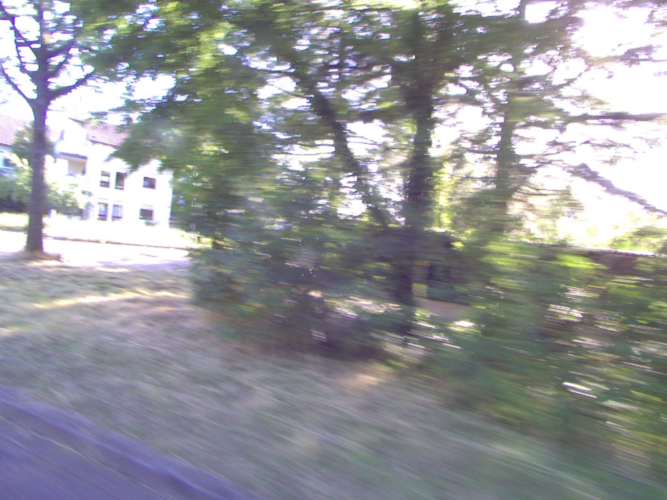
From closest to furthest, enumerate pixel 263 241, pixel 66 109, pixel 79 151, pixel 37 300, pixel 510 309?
pixel 510 309
pixel 263 241
pixel 37 300
pixel 66 109
pixel 79 151

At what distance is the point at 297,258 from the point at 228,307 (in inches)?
39.0

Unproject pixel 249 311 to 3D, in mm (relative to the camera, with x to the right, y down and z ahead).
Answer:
(-930, 666, 4625)

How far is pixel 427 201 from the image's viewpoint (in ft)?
19.3

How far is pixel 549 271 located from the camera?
3517 millimetres

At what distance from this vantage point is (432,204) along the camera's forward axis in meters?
5.75

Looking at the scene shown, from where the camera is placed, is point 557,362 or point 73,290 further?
point 73,290

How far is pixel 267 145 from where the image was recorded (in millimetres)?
4955

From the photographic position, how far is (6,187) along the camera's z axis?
3071 cm

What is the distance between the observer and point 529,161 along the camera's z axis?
114 inches

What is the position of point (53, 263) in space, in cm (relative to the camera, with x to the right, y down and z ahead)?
(-642, 30, 981)

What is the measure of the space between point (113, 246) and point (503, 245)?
68.8ft

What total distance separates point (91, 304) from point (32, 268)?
3.76 m

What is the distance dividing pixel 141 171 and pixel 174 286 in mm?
3405

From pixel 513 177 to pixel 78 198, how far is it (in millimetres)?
33931

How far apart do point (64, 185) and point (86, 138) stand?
9103 mm

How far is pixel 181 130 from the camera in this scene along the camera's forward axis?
6.90 metres

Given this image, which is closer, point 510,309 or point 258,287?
point 510,309

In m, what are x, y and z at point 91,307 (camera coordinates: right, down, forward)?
(-3.46, 0.80, 6.08)

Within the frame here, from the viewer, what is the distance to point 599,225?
12.6 meters

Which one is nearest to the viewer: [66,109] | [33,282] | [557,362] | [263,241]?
[263,241]

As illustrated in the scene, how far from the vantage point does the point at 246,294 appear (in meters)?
3.92

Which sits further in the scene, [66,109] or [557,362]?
[66,109]
